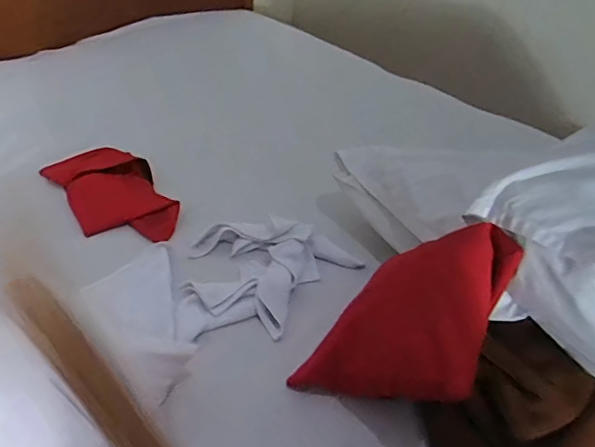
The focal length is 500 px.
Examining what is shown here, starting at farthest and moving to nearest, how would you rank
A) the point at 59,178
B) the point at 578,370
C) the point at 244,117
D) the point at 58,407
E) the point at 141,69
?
1. the point at 141,69
2. the point at 244,117
3. the point at 59,178
4. the point at 578,370
5. the point at 58,407

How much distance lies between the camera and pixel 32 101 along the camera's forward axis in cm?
130.5

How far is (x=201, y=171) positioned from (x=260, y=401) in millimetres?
764

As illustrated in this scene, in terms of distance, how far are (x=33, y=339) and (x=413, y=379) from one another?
43.7 cm

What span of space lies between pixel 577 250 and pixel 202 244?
583 mm

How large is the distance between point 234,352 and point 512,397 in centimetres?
36.5

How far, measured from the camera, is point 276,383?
2.239ft

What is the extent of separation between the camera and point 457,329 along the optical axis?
564 mm

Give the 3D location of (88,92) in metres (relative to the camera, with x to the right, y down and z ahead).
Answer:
(-0.556, -0.348, 1.336)

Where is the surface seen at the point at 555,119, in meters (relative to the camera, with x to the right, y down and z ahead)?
(0.921, -0.369, 1.808)

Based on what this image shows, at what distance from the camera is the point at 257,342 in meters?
0.736

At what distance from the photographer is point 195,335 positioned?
72.2cm

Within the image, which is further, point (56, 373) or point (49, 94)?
point (49, 94)

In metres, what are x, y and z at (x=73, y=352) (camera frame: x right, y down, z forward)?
(-0.266, 0.153, 0.589)

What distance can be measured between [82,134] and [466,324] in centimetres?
107.6

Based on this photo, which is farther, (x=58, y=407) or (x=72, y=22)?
(x=72, y=22)

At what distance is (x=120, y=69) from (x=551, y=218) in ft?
3.792

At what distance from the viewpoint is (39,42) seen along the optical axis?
1373 millimetres

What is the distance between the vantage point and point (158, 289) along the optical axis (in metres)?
0.789

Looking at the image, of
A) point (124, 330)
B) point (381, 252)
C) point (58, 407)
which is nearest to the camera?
point (58, 407)

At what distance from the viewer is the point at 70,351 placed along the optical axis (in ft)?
1.929

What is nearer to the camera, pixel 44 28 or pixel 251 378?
pixel 251 378

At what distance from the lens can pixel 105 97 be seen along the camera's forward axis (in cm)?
133.0
